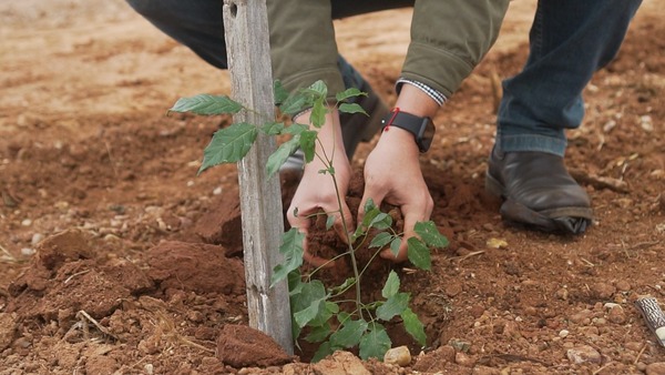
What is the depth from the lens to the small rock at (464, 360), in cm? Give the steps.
Opposite edges: (455, 356), (475, 363)
Actual size parallel to the image plane ≈ 2.2 cm
Apparent size = √((475 − 455)² + (363 − 356)²) = 21 px
Focal length ≈ 1490 px
Depth = focal length × actual size ÷ apparent size = 1490 × 2.2 ÷ 21 = 156.1 cm
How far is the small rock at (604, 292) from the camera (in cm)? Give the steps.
Opposite edges: (591, 290), (616, 290)
Actual size parallel to the image plane ≈ 2.9 cm
Apparent size = 616 − 591 = 25 px
Depth = focal length × actual size ÷ apparent size = 1490 × 2.9 ÷ 25 = 172.8 cm
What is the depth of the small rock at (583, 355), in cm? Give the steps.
Opposite edges: (566, 355), (600, 353)
Actual size parallel to the image plane ≈ 3.5 cm
Apparent size = √((600 − 566)² + (355 − 353)²) = 34 px
Depth = focal length × actual size ÷ apparent size = 1490 × 3.5 ÷ 34 = 153.4 cm
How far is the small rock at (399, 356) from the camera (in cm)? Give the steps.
Opposite edges: (383, 356), (411, 356)
Actual size parallel to the image plane ≈ 3.0 cm
Apparent size = 411 − 383 = 28 px
Depth = focal length × actual size ÷ apparent size = 1490 × 3.0 ÷ 28 = 159.6 cm
